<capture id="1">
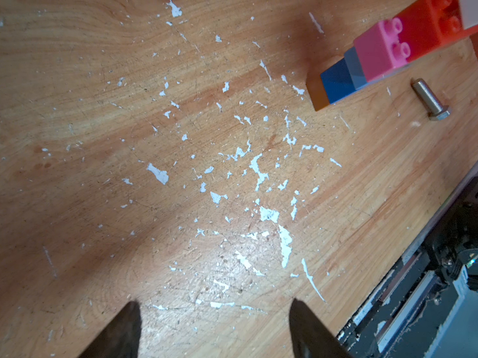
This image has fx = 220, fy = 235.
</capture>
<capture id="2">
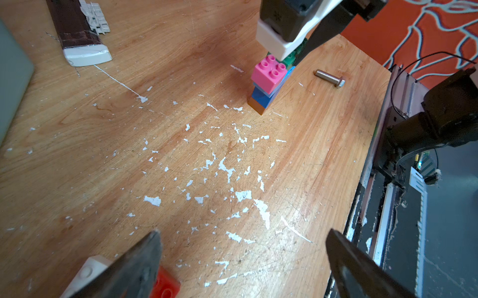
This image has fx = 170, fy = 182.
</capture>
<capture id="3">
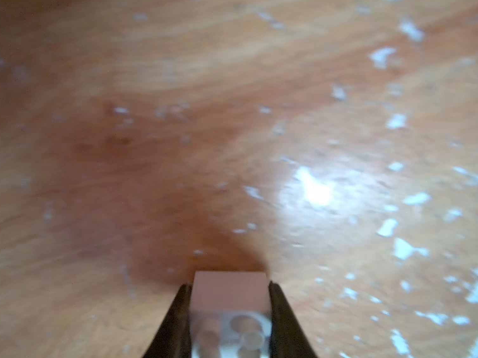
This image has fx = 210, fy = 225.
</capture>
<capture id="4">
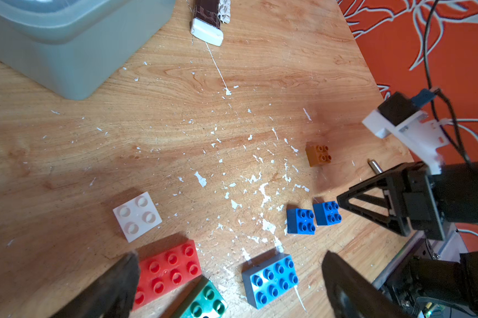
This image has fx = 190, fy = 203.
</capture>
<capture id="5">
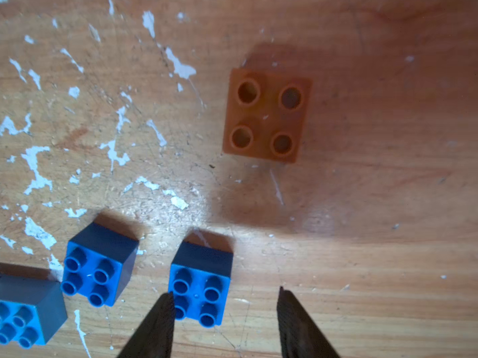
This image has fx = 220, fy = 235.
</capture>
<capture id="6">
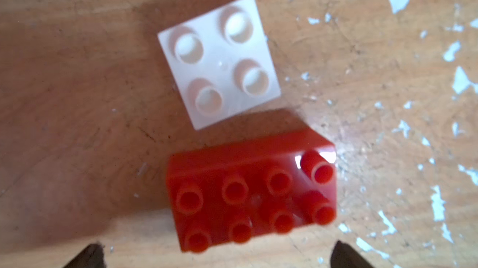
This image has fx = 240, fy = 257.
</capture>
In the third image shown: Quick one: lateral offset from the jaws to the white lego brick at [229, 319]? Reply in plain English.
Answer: Something like 0.1 cm to the right.
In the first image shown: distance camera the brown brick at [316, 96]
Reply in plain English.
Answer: I'd estimate 24.2 cm.
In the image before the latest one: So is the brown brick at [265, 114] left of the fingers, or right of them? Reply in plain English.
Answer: The answer is right.
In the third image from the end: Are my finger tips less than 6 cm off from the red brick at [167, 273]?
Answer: no
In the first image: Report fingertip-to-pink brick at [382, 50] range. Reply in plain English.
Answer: About 19.3 cm from the pink brick at [382, 50].
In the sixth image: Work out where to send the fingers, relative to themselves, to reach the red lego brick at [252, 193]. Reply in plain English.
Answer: 1.4 cm to the right, 2.4 cm up and 0.6 cm forward.
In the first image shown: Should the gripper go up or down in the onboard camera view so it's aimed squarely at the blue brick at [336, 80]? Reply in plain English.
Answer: The gripper should go up.
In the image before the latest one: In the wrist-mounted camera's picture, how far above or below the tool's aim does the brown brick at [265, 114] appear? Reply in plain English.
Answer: Move 6.9 cm up.
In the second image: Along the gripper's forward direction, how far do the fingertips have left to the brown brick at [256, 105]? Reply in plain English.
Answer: About 22.0 cm.
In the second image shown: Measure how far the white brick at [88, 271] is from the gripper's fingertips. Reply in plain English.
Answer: Something like 15.3 cm.
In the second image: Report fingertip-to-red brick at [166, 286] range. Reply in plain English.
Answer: approx 11.8 cm
